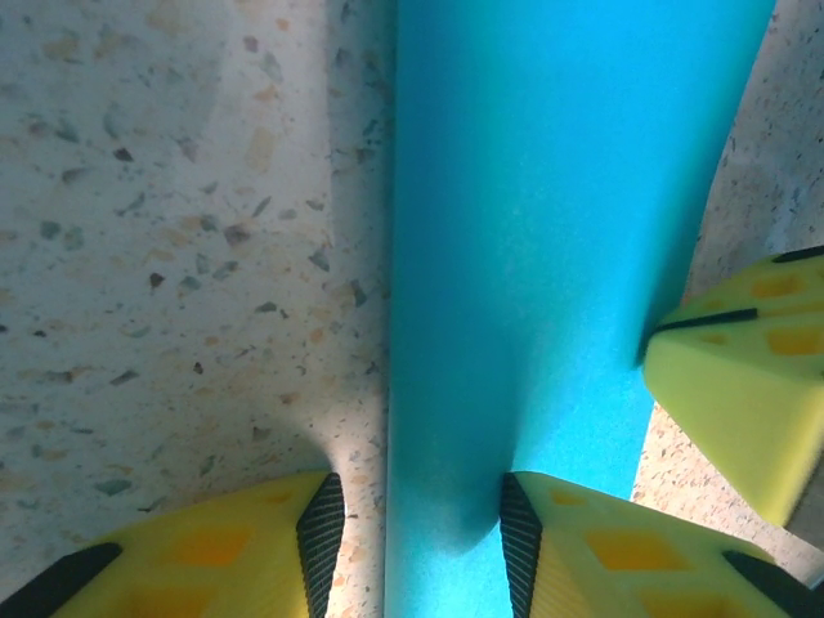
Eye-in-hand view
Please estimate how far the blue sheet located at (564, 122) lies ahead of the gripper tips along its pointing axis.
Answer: Around 1.8 cm
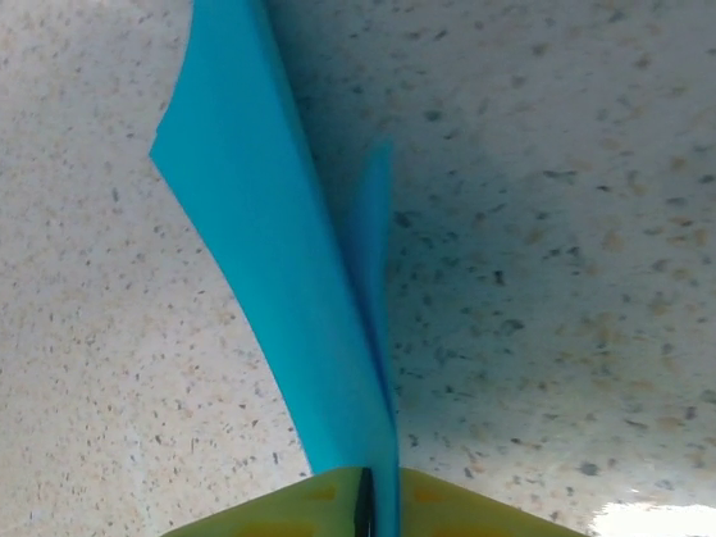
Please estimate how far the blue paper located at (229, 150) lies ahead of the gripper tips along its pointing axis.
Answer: Around 9.7 cm
